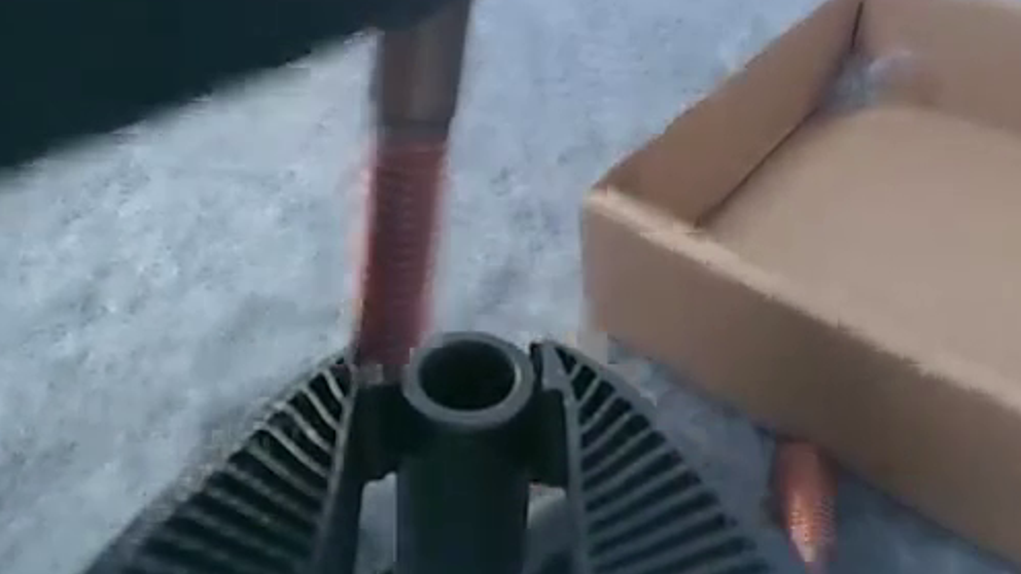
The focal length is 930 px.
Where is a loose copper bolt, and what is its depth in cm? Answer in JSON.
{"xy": [801, 503], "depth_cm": 17.1}
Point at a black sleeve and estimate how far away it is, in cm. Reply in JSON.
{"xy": [464, 478], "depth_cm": 11.8}
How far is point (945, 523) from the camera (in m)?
0.174
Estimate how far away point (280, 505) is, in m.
0.095
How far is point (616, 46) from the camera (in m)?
0.320
